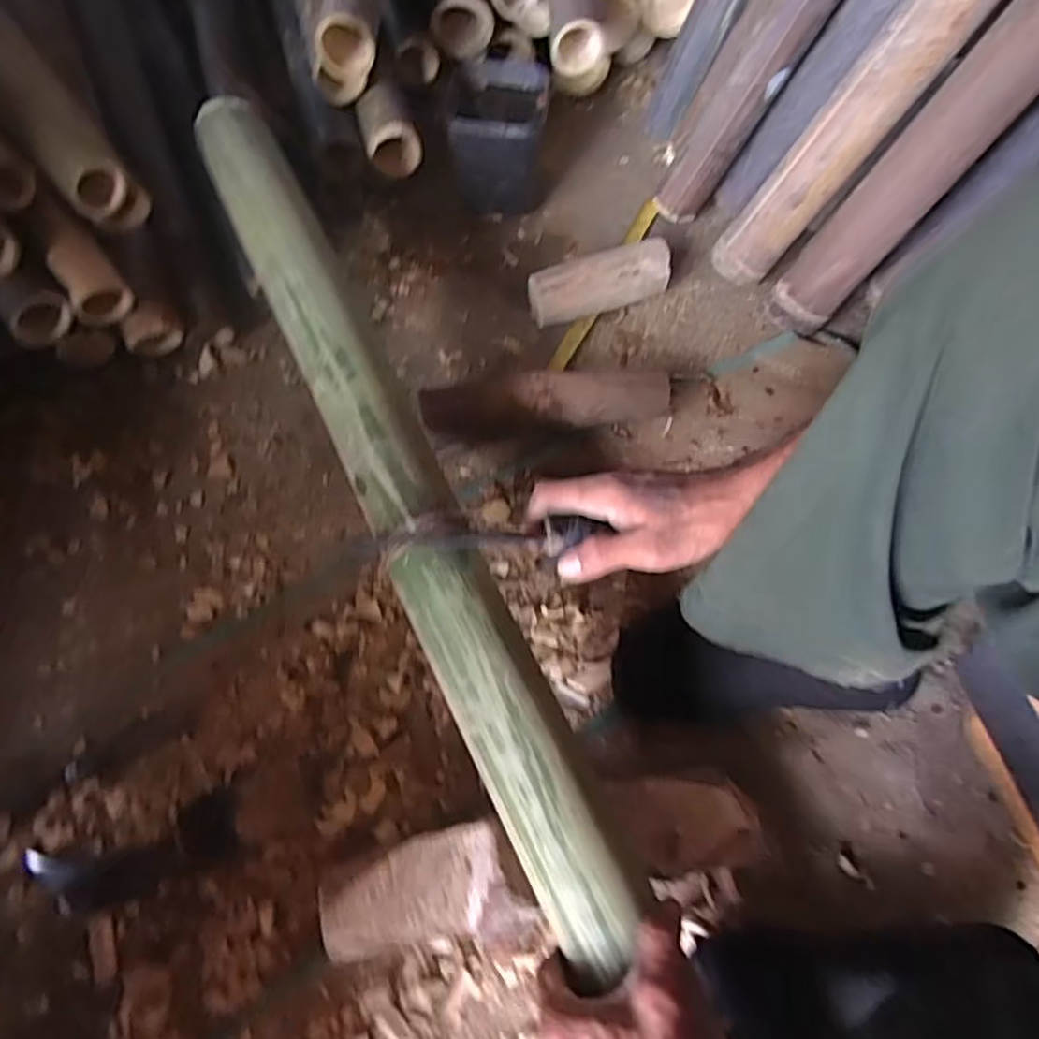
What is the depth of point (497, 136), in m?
0.755
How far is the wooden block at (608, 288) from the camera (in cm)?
76.3
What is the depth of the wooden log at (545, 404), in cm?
69.7
